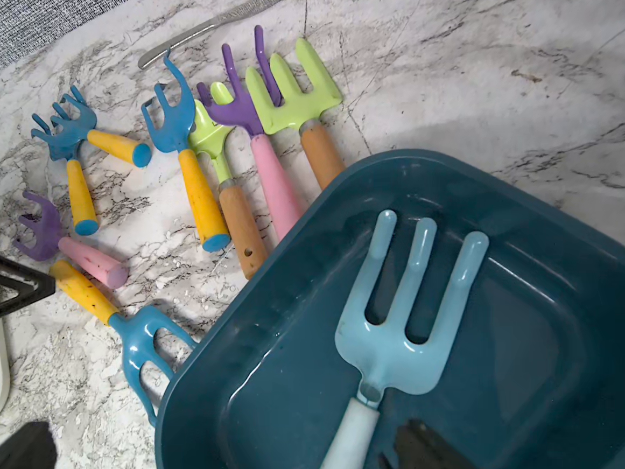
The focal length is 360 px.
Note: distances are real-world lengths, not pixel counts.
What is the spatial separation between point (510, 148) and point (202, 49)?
32.4 cm

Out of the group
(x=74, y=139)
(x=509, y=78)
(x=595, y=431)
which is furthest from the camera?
(x=74, y=139)

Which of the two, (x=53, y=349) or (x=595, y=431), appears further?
(x=53, y=349)

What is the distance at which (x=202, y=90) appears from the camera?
0.376m

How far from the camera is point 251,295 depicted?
0.230 m

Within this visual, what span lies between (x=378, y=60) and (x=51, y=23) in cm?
55.3

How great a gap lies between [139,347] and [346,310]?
0.183 m

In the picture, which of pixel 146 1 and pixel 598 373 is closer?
pixel 598 373

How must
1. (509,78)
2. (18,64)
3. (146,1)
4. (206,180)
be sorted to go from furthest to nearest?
(18,64), (146,1), (206,180), (509,78)

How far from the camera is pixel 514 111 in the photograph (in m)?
0.293

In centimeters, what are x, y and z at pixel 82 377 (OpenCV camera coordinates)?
(-23.0, 13.5, 31.7)

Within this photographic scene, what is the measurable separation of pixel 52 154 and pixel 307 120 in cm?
35.6

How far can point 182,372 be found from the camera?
219mm

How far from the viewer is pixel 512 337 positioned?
0.248 metres

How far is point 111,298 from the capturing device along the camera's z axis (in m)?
0.337

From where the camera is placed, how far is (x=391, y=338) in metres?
0.251

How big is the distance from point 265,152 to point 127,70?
10.93 inches

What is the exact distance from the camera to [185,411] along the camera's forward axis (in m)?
0.233

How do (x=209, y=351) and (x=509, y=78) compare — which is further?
(x=509, y=78)

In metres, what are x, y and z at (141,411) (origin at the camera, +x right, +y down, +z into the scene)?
(-0.150, 0.147, 0.291)

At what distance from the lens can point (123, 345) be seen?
11.87 inches

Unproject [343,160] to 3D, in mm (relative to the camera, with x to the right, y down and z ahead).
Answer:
(21, -58, 318)

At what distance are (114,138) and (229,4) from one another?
0.201 m
